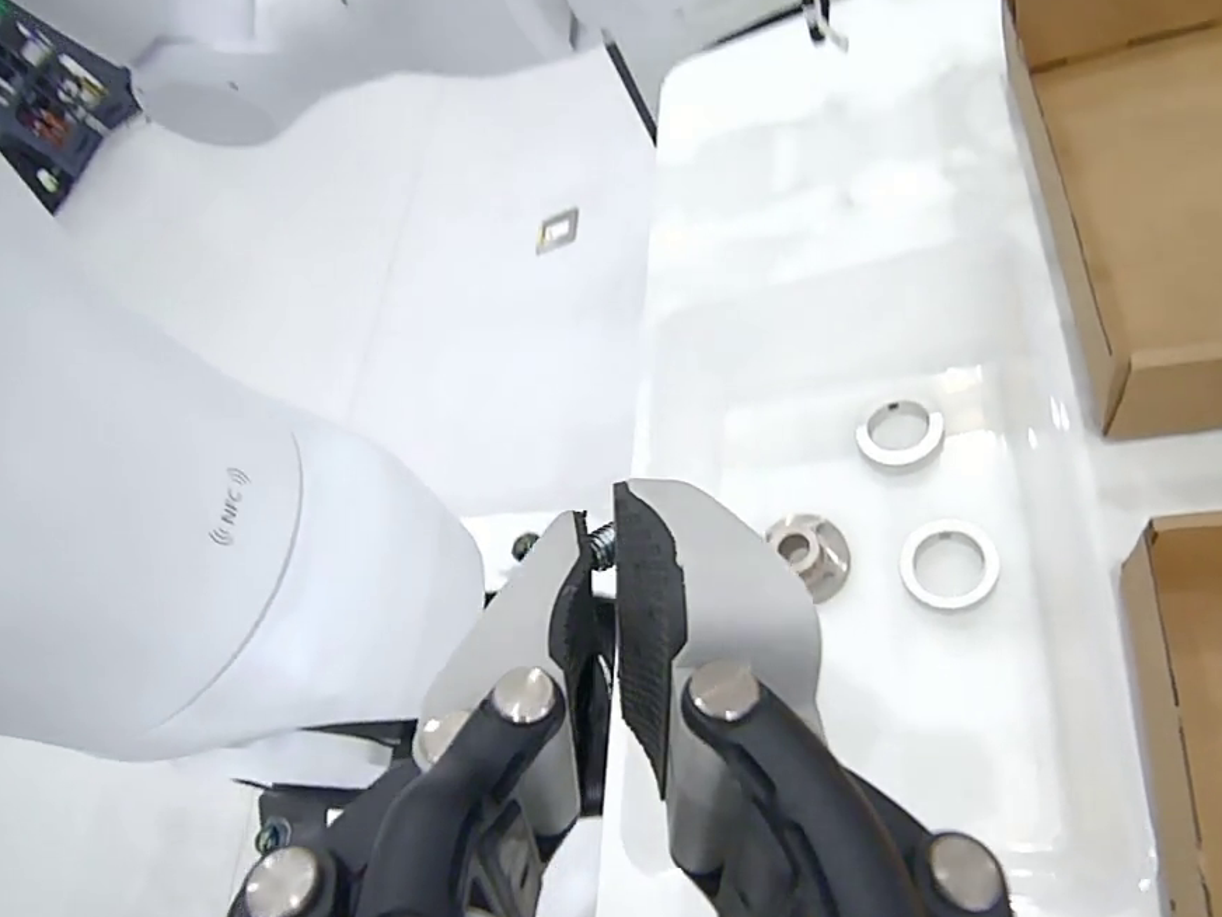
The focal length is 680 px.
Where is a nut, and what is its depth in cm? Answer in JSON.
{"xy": [812, 554], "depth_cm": 38.0}
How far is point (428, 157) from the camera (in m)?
2.186
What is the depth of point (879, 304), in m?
0.447
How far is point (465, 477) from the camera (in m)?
1.560
